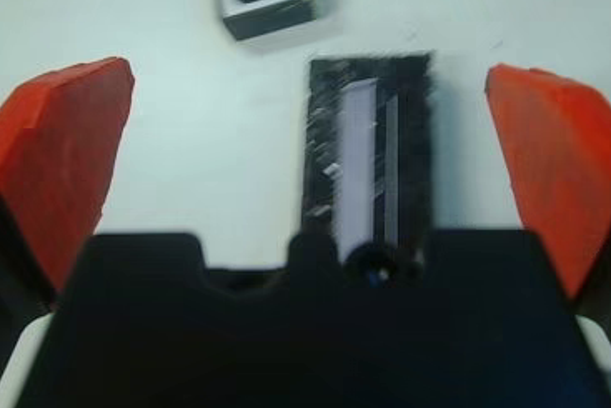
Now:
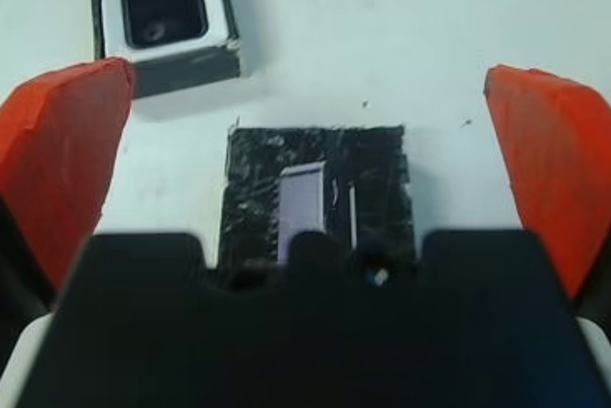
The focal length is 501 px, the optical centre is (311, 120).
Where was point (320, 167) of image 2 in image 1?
[371, 85]
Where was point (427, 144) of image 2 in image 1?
[461, 67]
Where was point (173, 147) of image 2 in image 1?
[272, 73]
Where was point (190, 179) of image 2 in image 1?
[284, 96]
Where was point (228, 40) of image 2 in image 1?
out of view
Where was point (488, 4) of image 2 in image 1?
out of view
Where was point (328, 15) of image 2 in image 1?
out of view
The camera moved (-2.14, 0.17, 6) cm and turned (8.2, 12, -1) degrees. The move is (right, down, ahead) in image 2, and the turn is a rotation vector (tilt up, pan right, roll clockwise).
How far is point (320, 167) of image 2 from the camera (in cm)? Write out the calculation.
Same point in image 1: (371, 85)
Lens distortion: small
Corrected for the turn = (371, 85) rotated by (-8.2, -12, 1) degrees = (265, 157)
Disparity in x = 265 - 320 = -55 px
Pixels from centre = 265 - 311 = -46 px
Depth = (focal length * move right - pixels from centre * move ahead) / disparity = (501 * (-2.14) - (-46) * 6) / (-55) = (-1072.14 - (-276)) / (-55) = -796.14 / (-55) = 14.5 cm
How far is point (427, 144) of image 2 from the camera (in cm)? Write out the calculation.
Same point in image 1: (461, 67)
Lens distortion: small
Corrected for the turn = (461, 67) rotated by (-8.2, -12, 1) degrees = (352, 141)
Disparity in x = 352 - 427 = -75 px
Pixels from centre = 352 - 311 = 41 px
Depth = (focal length * move right - pixels from centre * move ahead) / disparity = (501 * (-2.14) - 41 * 6) / (-75) = (-1072.14 - 246) / (-75) = -1318.14 / (-75) = 17.6 cm
